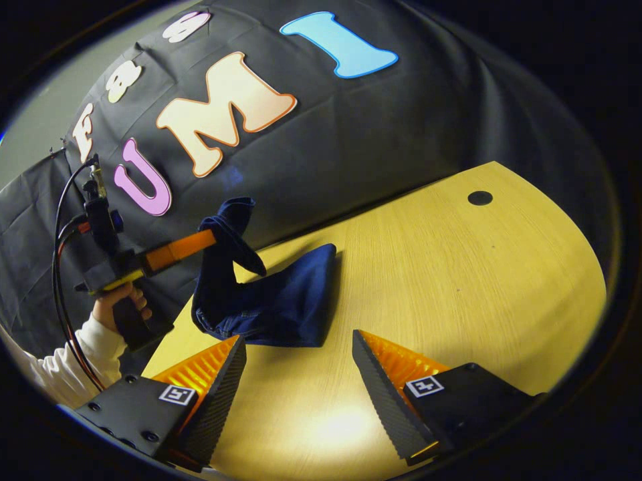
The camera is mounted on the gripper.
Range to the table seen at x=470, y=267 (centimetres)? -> 26.9 cm.
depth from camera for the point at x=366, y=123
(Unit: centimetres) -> 41.7 cm.
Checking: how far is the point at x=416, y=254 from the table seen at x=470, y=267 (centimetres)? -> 10.9 cm.
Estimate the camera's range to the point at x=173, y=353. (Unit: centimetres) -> 41.1 cm.
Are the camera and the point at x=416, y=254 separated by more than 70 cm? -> No.
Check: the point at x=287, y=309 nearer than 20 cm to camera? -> No.
